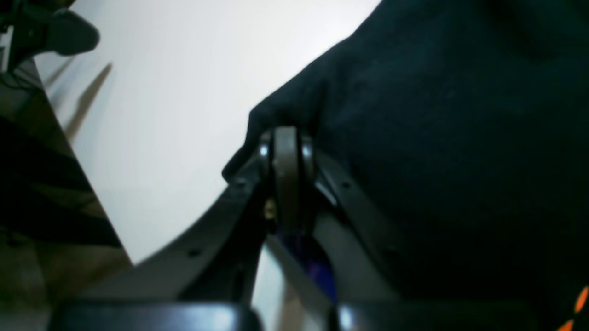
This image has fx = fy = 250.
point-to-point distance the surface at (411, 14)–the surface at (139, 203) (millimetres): 224
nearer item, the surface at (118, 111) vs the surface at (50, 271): surface at (118, 111)
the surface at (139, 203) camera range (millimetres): 192
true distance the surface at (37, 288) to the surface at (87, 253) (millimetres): 336
